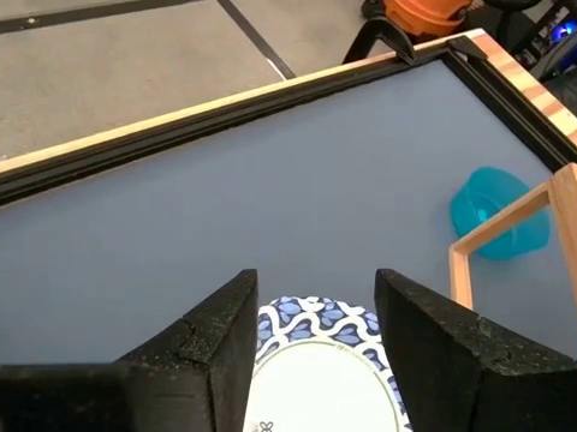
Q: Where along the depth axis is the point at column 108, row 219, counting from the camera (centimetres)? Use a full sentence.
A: Seen from the camera, the point at column 108, row 219 lies at a depth of 36.5 centimeters.
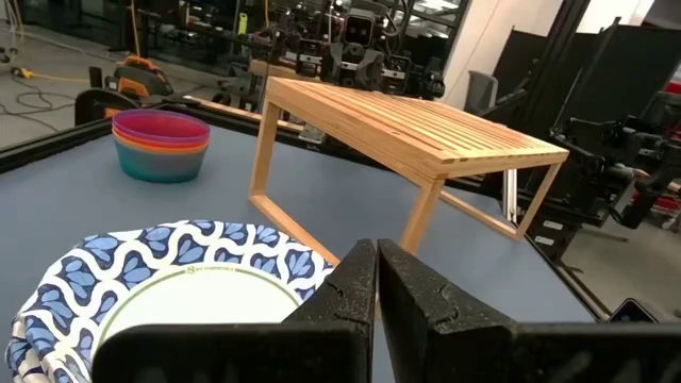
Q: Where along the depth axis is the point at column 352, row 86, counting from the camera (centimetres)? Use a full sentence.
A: Seen from the camera, the point at column 352, row 86 lies at a depth of 52.8 centimeters.
